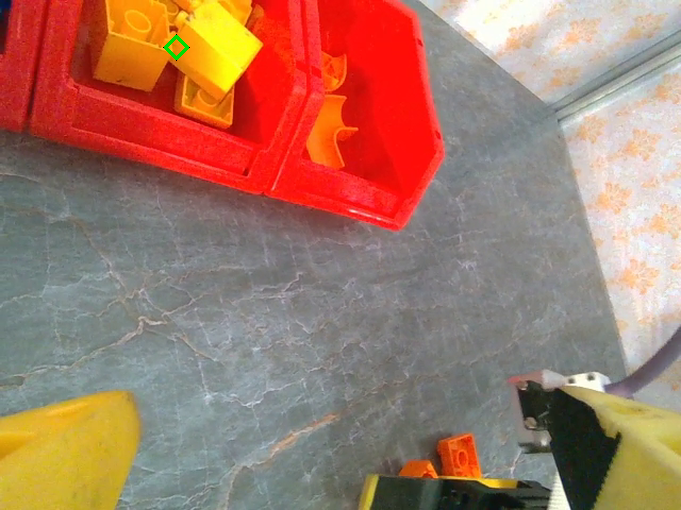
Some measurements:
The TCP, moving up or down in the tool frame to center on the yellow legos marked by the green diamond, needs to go 7.6 centimetres up.
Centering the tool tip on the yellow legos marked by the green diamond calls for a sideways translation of 9.4 centimetres left.
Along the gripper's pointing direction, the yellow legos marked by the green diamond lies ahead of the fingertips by 19.1 centimetres.
